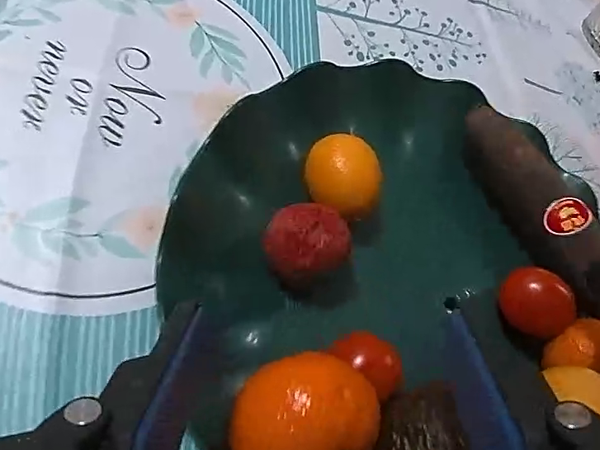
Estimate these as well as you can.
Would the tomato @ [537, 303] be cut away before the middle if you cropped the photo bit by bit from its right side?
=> Yes
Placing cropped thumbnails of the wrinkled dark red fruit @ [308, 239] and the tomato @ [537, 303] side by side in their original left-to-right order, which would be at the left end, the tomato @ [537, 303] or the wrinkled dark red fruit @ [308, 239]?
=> The wrinkled dark red fruit
